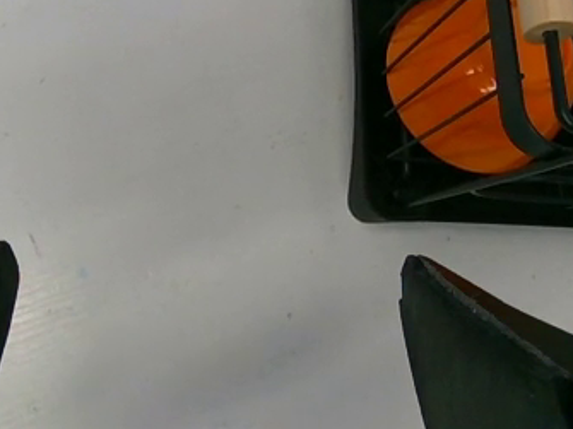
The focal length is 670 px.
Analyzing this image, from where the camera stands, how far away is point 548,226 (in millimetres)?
452

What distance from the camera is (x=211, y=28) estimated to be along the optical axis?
0.44 meters

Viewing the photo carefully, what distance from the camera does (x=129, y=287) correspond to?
0.40 meters

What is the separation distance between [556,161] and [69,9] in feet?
1.01

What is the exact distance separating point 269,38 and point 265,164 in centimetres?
8.9

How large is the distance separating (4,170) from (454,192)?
0.851ft

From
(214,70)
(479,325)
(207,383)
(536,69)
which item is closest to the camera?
(479,325)

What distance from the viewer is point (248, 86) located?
1.454ft

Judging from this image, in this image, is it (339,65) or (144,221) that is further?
(339,65)

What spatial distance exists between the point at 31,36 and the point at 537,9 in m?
0.31

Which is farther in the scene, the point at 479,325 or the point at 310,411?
the point at 310,411

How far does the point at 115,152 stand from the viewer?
41.1 centimetres

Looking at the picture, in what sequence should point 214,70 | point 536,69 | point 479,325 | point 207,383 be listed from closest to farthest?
point 479,325 < point 536,69 < point 207,383 < point 214,70

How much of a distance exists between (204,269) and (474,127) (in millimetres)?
179

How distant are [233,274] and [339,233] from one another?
76 millimetres

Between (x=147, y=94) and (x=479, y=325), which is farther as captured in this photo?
(x=147, y=94)

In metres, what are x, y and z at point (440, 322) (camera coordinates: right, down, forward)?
(0.027, 0.019, 0.124)

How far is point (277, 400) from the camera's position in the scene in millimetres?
413

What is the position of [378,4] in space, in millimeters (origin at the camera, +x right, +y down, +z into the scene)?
(59, -135, 429)

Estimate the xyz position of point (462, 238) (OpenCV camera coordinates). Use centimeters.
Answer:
(11.9, 1.6, 46.6)

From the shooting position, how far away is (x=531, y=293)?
0.47 m

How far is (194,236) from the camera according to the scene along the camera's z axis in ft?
1.36

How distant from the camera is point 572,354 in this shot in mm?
93
